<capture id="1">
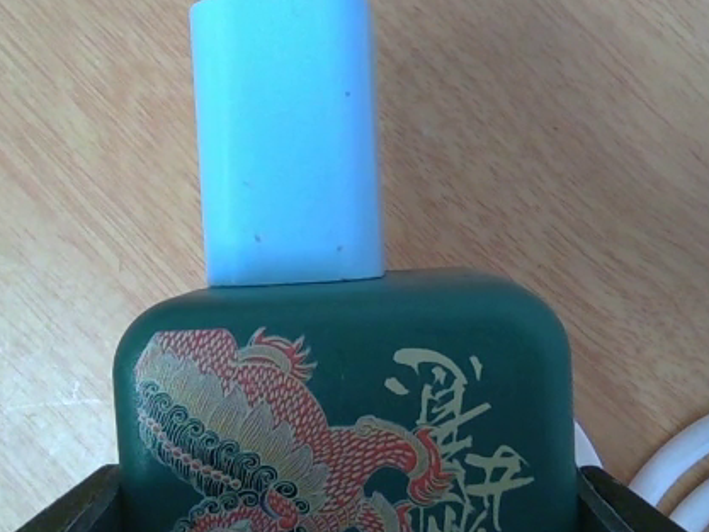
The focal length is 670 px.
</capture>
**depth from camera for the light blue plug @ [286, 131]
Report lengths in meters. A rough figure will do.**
roughly 0.09 m

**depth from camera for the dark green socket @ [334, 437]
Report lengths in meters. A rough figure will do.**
roughly 0.08 m

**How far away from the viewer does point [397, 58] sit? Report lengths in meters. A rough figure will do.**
roughly 0.16 m

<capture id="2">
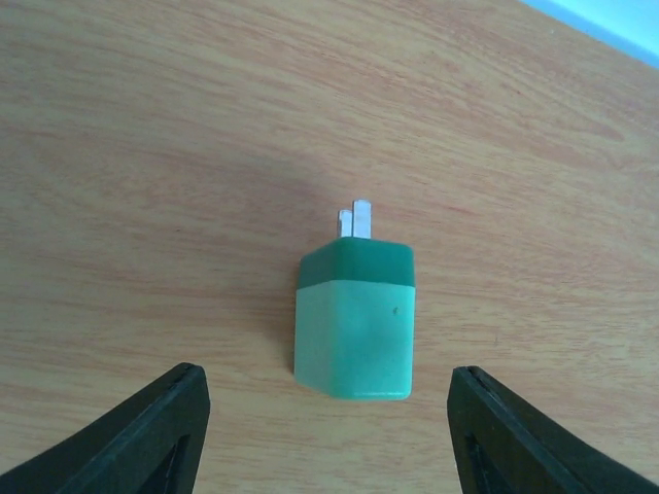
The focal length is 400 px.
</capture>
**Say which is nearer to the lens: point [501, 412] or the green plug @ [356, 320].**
point [501, 412]

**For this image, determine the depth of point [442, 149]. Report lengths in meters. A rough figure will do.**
roughly 0.19 m

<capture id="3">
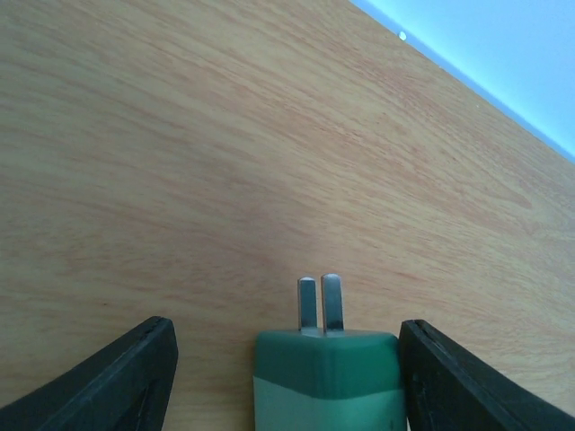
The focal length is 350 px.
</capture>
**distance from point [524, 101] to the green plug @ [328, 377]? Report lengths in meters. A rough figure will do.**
roughly 0.30 m

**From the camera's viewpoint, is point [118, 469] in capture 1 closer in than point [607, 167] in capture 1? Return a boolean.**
true

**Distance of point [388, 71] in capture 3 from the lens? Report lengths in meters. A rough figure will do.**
roughly 0.19 m

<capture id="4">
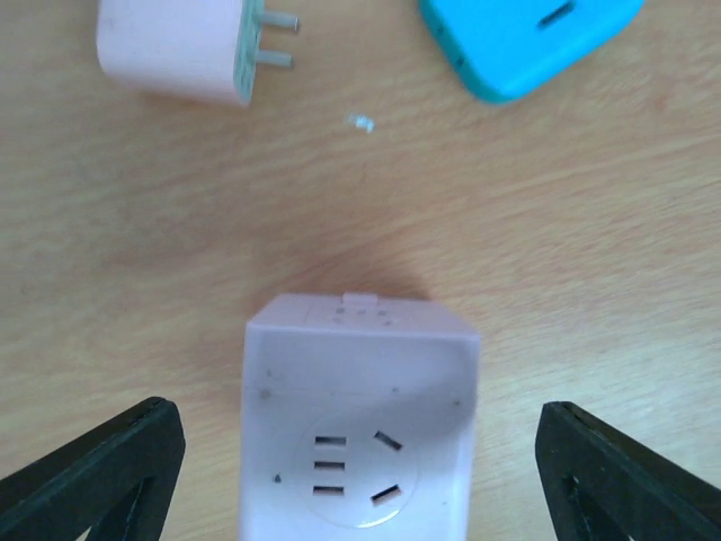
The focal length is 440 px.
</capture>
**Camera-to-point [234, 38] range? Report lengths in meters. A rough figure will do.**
roughly 0.13 m

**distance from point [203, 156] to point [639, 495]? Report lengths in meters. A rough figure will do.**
roughly 0.16 m

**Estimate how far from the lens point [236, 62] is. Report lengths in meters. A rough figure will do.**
roughly 0.14 m

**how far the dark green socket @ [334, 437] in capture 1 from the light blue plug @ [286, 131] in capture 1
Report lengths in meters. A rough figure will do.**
roughly 0.04 m

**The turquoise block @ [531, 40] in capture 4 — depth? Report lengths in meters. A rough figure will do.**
roughly 0.14 m

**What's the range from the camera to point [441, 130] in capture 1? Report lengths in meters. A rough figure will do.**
roughly 0.16 m

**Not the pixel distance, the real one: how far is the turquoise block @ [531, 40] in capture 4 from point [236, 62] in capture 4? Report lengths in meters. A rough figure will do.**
roughly 0.10 m

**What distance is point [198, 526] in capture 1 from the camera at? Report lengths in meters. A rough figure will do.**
roughly 0.08 m

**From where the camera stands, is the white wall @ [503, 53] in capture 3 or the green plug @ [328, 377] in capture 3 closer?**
the green plug

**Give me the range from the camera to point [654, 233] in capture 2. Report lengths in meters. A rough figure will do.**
roughly 0.24 m

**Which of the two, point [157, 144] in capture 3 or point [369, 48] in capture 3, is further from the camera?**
point [369, 48] in capture 3

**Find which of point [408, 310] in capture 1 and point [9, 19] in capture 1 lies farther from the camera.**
point [9, 19] in capture 1

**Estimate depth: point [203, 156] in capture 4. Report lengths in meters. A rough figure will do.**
roughly 0.16 m

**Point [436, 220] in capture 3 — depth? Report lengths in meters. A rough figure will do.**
roughly 0.18 m

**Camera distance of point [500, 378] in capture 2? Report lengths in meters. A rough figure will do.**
roughly 0.17 m

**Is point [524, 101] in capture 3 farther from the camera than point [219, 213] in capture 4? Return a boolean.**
true

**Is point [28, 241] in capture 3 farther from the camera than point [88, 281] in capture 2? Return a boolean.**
false

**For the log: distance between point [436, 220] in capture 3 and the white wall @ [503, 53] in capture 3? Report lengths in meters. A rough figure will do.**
roughly 0.15 m

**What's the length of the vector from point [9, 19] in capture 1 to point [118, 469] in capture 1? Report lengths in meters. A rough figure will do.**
roughly 0.13 m

